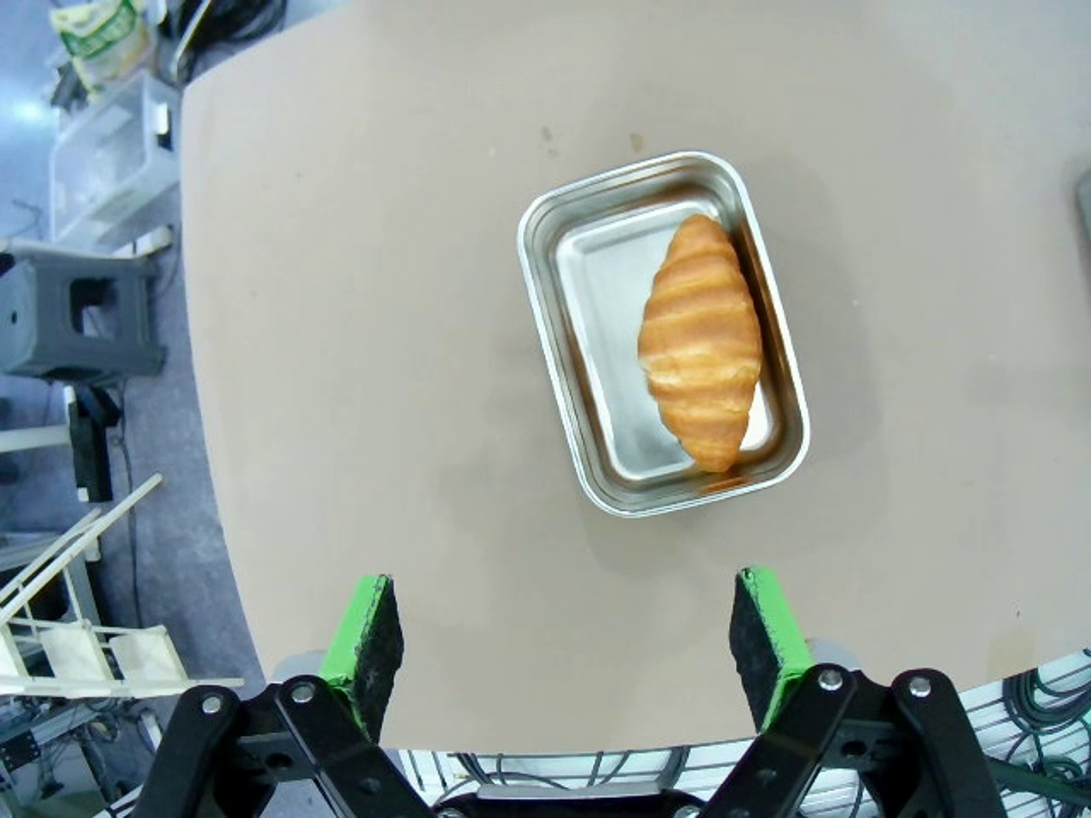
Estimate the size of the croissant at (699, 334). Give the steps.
True size ≈ 14.7 cm
Opposite edges: (699, 215), (699, 467)
Size in pixels = 467 - 215 = 252 px
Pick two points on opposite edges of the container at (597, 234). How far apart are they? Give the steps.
True size ≈ 12.8 cm
Opposite edges: (547, 366), (780, 304)
Size in pixels = √((780 - 547)² + (366 - 304)²) = 241 px
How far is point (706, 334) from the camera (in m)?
0.32
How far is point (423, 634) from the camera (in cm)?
42.7
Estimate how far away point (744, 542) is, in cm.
37.1
